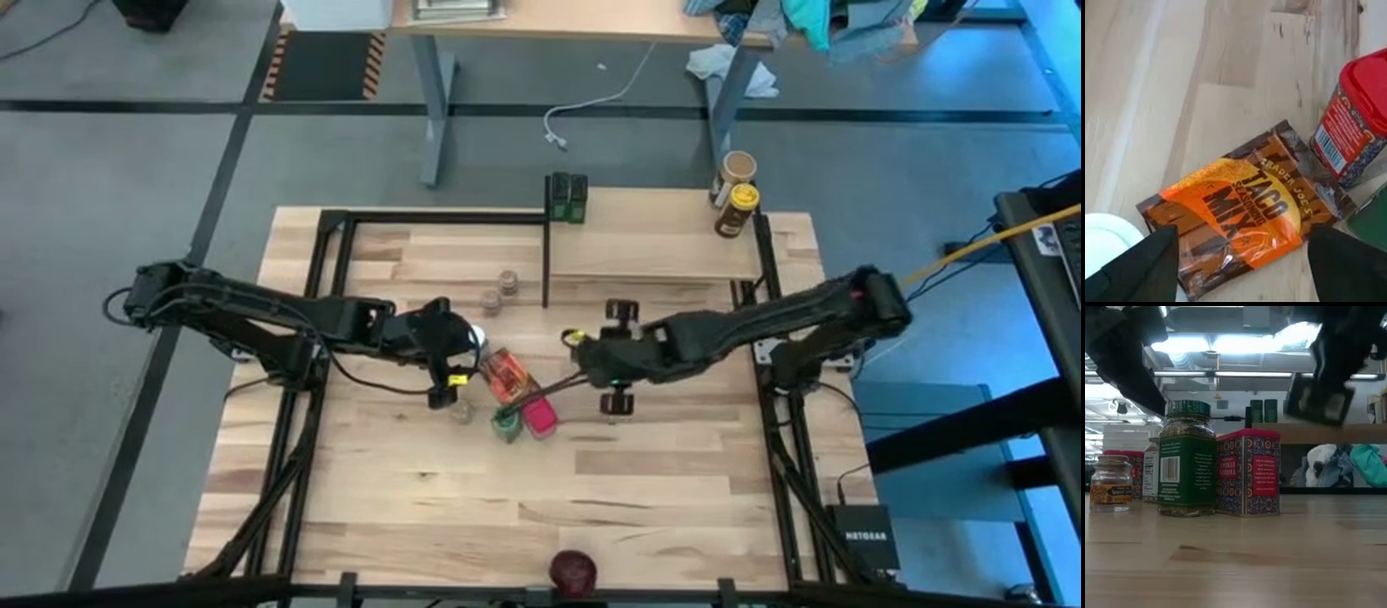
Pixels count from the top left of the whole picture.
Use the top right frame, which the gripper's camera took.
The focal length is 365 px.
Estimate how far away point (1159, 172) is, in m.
0.259
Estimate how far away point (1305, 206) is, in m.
0.240
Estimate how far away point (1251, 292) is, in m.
0.225
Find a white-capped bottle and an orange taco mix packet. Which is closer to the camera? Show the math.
White-capped bottle: pixel (1087, 258), depth ~ 12.9 cm
Orange taco mix packet: pixel (1239, 208), depth ~ 22.9 cm
Compare the depths: 12.9 < 22.9
Answer: white-capped bottle
